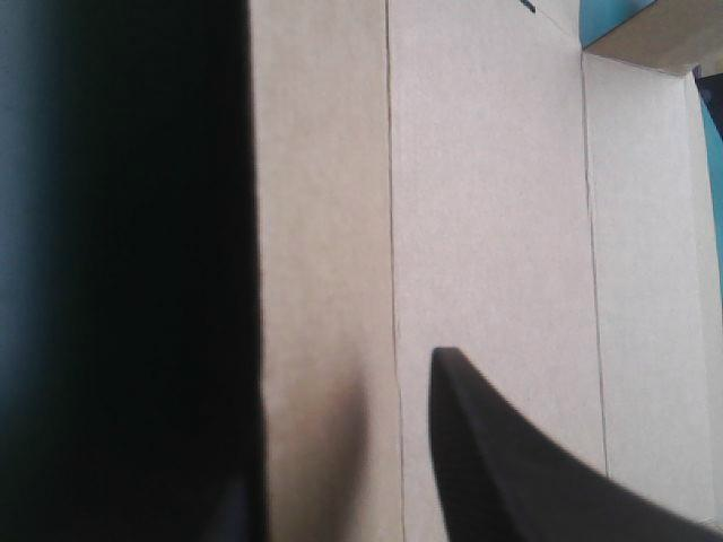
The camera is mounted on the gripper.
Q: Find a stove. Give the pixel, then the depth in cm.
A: Not in view
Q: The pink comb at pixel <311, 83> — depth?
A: Pink comb not visible
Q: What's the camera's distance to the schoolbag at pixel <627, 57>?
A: Not in frame
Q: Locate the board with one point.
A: <486, 226>
